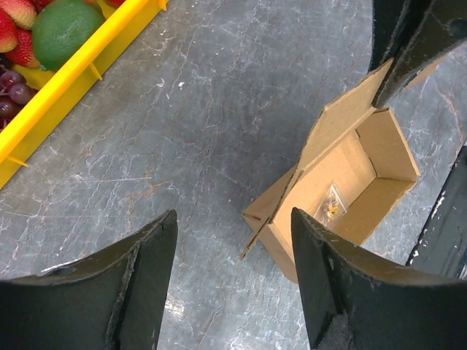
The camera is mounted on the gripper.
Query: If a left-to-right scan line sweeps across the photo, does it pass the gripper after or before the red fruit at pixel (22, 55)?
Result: after
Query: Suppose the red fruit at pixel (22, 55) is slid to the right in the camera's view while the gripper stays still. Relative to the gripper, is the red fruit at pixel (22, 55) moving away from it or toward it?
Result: toward it
